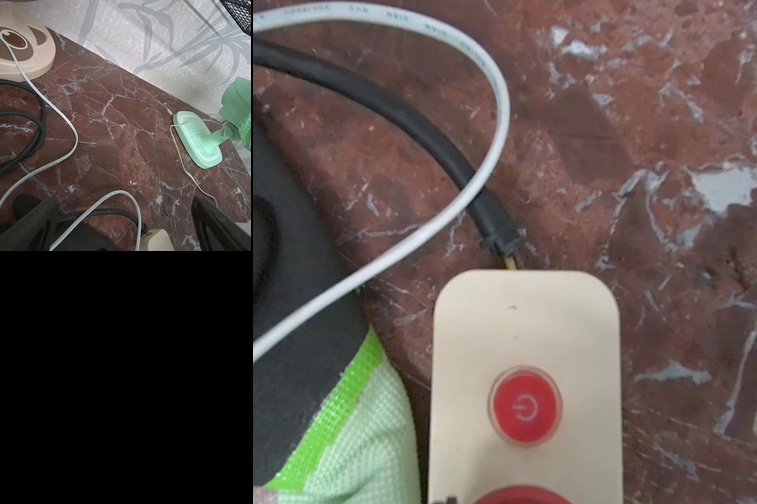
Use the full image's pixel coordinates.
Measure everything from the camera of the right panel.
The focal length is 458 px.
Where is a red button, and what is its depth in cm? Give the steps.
Pixel: (525, 406)
Endpoints: (490, 404), (561, 408)
Size in the image = √((561 - 490)² + (408 - 404)²) = 71 px
Actual size ≈ 1.7 cm
Depth = focal length · actual size / size in the image = 458 · 1.7 / 71 = 11.0 cm
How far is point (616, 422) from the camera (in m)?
0.108
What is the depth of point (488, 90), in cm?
15.1
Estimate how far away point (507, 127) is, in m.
0.146
